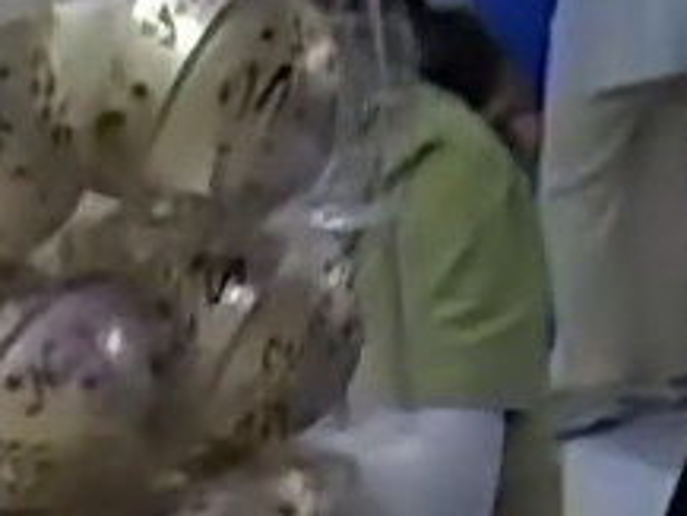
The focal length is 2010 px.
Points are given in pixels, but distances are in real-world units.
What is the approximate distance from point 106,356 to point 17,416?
0.111 ft

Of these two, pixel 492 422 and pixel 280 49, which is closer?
pixel 280 49

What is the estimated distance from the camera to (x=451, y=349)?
1.205m

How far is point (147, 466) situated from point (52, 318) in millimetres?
60

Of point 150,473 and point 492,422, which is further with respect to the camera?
point 492,422

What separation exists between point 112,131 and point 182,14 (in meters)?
0.030

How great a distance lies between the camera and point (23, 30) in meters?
0.407

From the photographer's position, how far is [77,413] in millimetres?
421

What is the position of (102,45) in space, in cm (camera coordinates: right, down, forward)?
(-5.2, -4.6, 43.8)

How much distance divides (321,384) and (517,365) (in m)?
0.811

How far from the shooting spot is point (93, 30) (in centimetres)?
43.5

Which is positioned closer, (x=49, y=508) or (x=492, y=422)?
(x=49, y=508)

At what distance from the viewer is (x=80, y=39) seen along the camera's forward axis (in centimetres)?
43.8

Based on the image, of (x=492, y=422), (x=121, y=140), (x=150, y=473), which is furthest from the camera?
(x=492, y=422)

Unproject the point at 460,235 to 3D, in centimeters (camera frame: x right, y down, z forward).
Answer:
(7.6, -1.4, 131.9)

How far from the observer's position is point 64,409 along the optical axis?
419mm

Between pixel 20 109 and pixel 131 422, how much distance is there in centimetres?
8.5

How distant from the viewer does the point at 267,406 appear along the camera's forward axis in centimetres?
45.5

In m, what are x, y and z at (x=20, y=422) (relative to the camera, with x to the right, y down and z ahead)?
(-0.067, 0.034, 0.417)

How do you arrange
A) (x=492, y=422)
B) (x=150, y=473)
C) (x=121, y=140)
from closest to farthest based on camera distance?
(x=121, y=140) → (x=150, y=473) → (x=492, y=422)

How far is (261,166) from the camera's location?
1.399 ft

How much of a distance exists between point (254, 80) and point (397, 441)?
0.668 meters

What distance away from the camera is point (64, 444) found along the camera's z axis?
0.423m
